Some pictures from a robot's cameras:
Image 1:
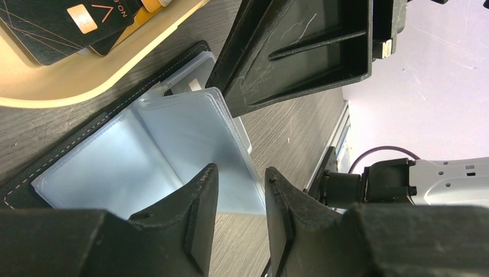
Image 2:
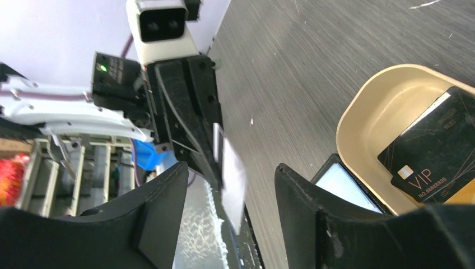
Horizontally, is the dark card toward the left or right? Right.
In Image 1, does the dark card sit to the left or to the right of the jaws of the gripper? Left.
